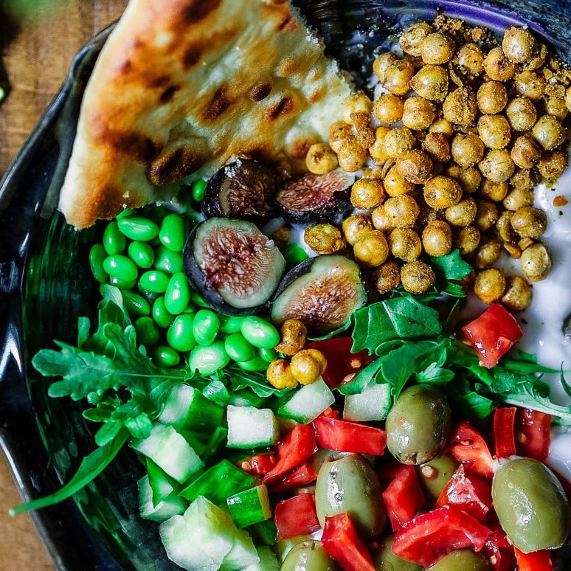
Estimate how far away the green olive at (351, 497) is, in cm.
66.5
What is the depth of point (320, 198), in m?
0.688
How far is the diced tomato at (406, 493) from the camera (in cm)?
67.2
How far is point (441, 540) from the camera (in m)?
0.670
